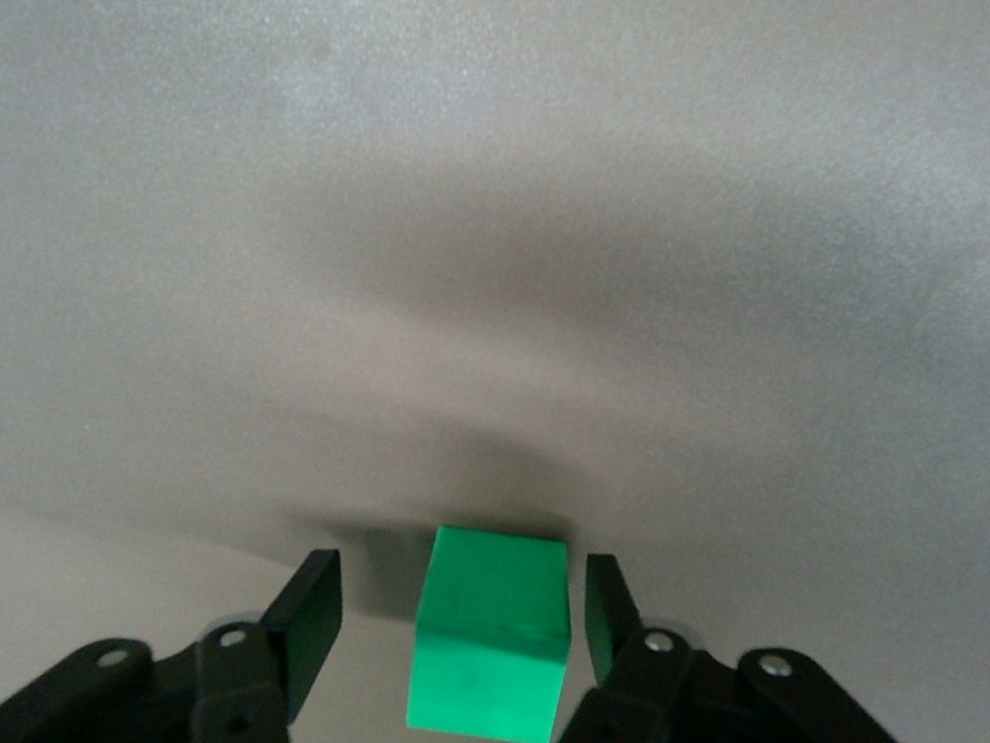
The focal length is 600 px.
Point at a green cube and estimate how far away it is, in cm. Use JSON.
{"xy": [492, 635], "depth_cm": 12.7}
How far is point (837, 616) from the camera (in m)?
0.156
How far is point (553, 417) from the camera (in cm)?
14.2
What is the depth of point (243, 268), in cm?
13.5
